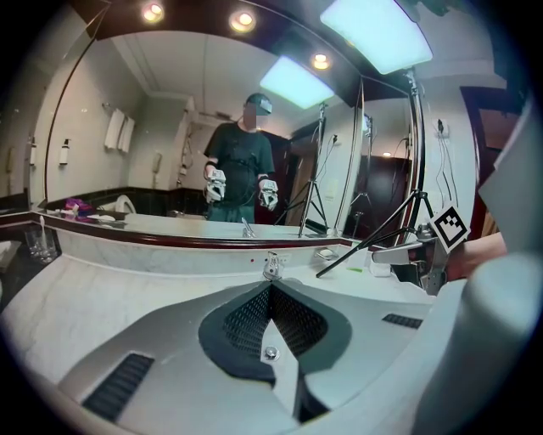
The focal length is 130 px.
Question: Give me the range from the camera to the spot at pixel [303, 142]. Answer in millimetres. Format: JSON
Answer: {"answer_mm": 1662}

Question: Tell me how far into the scene the spot at pixel [249, 161] sits, measured from the camera. Answer in millimetres. Format: JSON
Answer: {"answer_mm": 871}

Question: Verify: the spot at pixel [331, 211] has smaller depth from the camera than the spot at pixel [192, 135]. Format: JSON
Answer: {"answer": true}

